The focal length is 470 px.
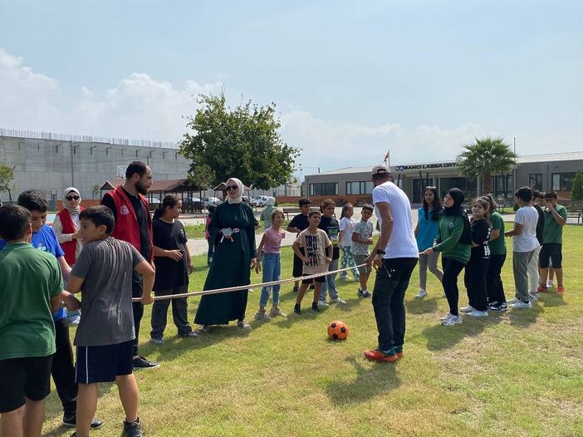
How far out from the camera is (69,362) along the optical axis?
3710 millimetres

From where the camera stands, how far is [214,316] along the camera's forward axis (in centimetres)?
625

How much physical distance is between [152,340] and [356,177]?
58721 millimetres

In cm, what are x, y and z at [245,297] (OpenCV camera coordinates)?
(-63, 107, 648)

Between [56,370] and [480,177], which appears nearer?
[56,370]

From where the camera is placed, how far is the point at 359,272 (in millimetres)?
8612

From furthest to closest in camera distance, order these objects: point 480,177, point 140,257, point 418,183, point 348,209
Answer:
point 418,183 > point 480,177 > point 348,209 > point 140,257

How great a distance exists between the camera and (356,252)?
353 inches

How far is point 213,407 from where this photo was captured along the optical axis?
13.5ft

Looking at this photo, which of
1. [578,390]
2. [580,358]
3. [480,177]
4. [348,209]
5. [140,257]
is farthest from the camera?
[480,177]

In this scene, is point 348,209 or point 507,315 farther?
point 348,209

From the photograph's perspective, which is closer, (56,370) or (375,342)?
(56,370)

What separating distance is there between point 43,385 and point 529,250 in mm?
6958

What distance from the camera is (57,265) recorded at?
9.95 ft

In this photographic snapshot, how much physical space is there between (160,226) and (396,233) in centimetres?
283

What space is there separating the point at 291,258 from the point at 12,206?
11251 millimetres

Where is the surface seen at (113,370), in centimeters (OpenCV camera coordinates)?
(-126, 107, 337)

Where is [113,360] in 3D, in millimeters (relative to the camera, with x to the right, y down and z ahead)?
(-1268, 1008, 3380)

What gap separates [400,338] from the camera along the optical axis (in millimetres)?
5253

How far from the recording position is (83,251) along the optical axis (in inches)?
128

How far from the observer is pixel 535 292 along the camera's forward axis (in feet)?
26.2

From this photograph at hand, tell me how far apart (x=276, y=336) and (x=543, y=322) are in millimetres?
3717

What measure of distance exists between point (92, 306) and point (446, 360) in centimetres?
372
